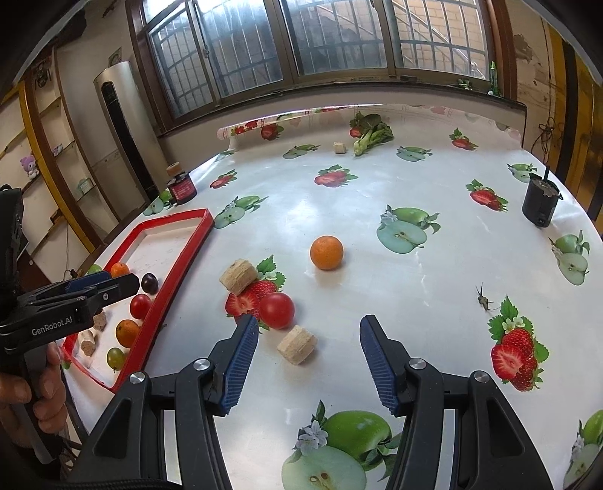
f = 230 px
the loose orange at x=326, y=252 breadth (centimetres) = 3.5
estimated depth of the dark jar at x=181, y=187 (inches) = 17.2
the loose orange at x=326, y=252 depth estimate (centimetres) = 22.7
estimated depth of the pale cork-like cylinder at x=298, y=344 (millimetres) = 167
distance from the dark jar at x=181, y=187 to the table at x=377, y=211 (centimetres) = 40.5
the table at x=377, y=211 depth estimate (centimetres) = 29.6
